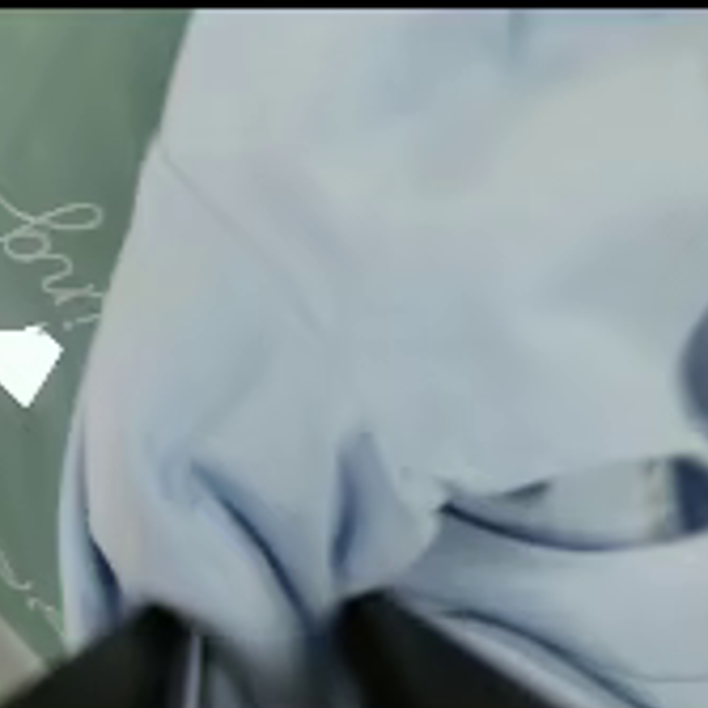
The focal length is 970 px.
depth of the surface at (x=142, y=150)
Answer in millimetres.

312

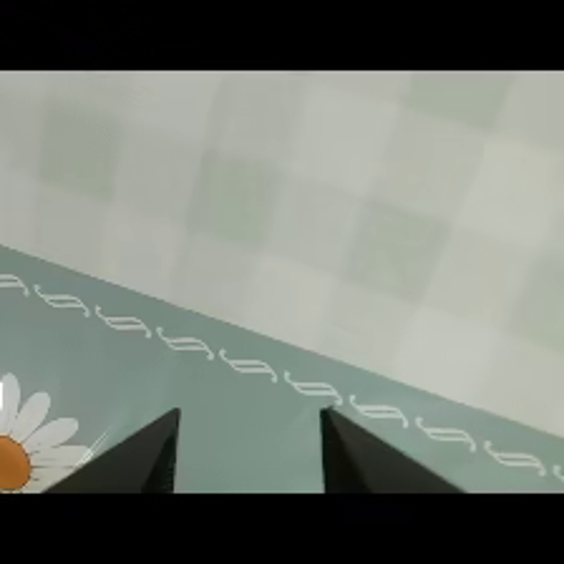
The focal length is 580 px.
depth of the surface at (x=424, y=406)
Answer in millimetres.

293

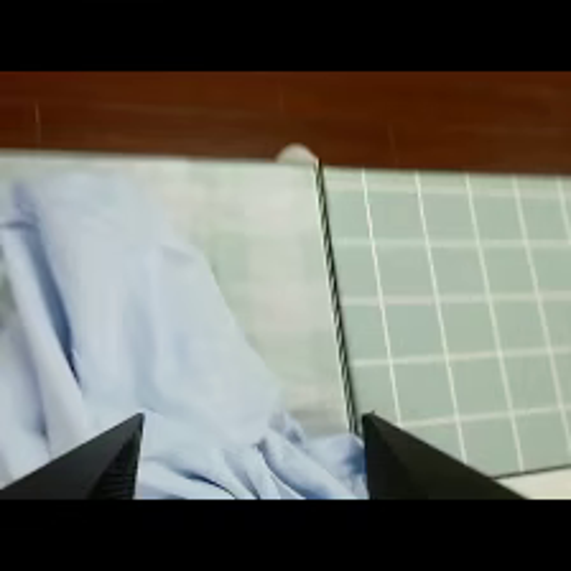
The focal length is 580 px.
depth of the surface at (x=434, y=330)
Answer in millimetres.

496

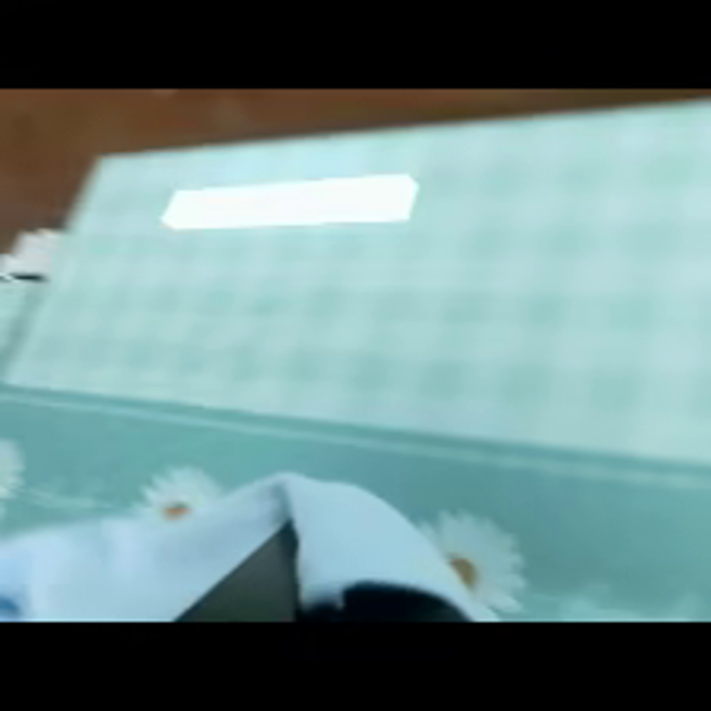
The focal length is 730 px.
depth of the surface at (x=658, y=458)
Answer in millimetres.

574

